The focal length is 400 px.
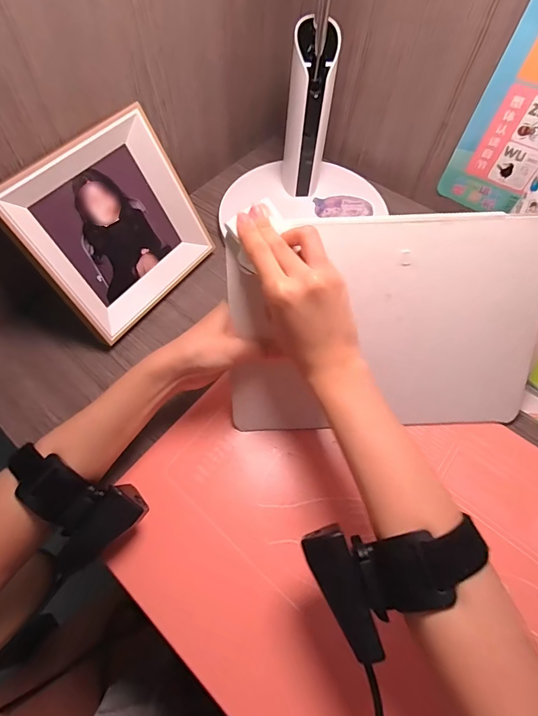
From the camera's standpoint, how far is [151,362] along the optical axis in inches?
12.20

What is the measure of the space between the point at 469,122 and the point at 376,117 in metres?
0.114

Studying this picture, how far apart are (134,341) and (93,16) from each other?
0.990 ft

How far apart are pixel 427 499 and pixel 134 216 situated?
37.4 cm

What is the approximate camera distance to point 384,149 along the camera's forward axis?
0.521m

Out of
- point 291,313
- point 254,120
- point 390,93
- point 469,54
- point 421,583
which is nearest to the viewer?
point 421,583

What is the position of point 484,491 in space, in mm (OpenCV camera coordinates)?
(183, 112, 370)

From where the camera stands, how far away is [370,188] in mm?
535

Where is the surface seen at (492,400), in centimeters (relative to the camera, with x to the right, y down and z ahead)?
(20.4, 3.6, 39.1)

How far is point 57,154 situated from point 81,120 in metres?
0.056

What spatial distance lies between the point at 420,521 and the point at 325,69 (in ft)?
1.360

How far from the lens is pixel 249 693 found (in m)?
0.302

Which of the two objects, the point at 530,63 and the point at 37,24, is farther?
the point at 530,63

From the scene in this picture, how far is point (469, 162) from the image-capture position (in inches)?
18.41

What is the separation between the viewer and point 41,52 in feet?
0.978

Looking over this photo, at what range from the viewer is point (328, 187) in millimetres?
531

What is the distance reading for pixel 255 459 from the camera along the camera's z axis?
374 millimetres

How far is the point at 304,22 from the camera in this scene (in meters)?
0.384

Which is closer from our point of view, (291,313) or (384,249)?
(291,313)

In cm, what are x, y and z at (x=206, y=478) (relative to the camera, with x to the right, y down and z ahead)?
(-5.8, 10.5, 36.3)

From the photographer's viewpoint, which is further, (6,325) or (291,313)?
(6,325)

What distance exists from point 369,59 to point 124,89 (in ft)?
0.945

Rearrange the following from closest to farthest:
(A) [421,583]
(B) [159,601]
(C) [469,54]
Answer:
(A) [421,583], (B) [159,601], (C) [469,54]
